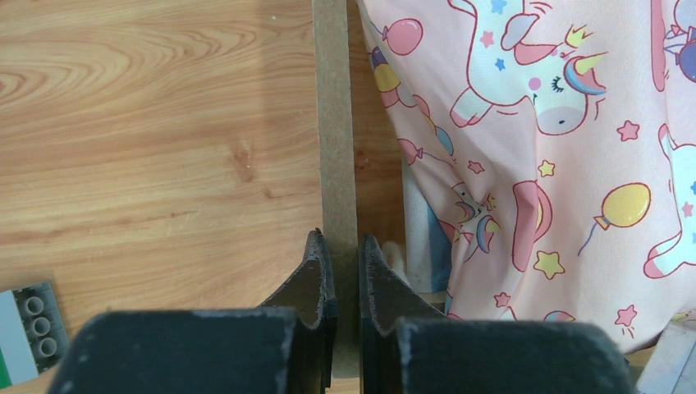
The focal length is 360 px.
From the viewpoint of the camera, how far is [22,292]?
9.93 inches

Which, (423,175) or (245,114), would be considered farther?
(245,114)

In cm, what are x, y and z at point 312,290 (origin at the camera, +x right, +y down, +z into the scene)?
(-1.0, 2.2, 8.7)

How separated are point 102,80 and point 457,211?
28.8cm

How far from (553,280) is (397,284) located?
0.122m

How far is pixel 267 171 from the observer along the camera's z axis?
0.277 m

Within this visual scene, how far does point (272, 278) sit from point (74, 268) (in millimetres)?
156

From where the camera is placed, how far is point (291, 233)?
0.276 meters

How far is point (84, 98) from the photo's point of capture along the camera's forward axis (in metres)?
0.277

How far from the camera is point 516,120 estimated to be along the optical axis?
0.163 metres

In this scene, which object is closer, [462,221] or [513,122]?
[513,122]

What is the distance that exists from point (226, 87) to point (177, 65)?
4.3 cm

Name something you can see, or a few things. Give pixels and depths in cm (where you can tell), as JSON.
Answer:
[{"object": "quilt", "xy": [558, 163]}, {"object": "grey studded brick", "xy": [33, 315], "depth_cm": 25.4}, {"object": "thin wooden end board", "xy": [335, 148], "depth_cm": 12.5}]

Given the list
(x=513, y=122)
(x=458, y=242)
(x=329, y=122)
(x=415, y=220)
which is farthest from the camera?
(x=415, y=220)

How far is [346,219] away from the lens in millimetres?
125

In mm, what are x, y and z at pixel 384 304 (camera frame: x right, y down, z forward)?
(7, 23, 79)

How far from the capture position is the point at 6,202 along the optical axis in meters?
0.275

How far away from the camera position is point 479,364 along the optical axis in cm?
3.1
